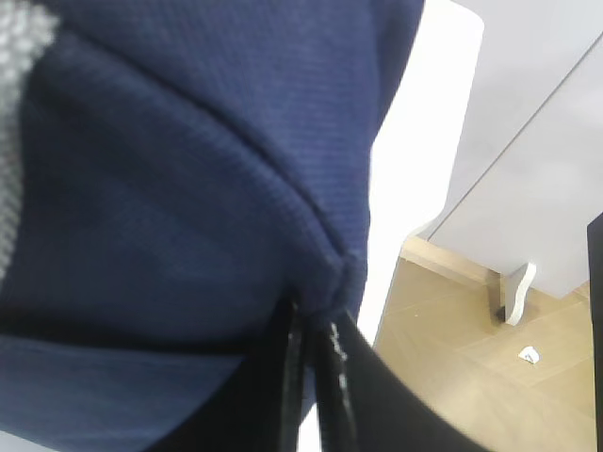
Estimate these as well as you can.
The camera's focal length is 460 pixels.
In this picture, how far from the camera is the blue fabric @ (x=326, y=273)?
about 104 mm
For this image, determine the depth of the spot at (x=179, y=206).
about 108 mm
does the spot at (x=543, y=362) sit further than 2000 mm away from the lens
no
